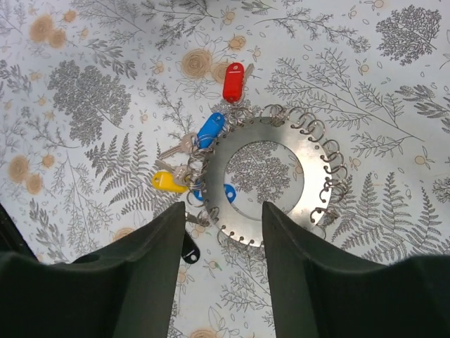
The left/right gap between the gripper fingers and the silver key located at x=186, y=146 measures 4.5cm to the left.
The fingertips would come level with the silver key located at x=186, y=146 after a forward move of 15.2cm.
Measured sideways from the fingers, the position of the red key located at x=233, y=84 is 1.0cm to the right.
The sideways correction needed to align the end effector with the blue key located at x=213, y=126 is 1.3cm to the left.
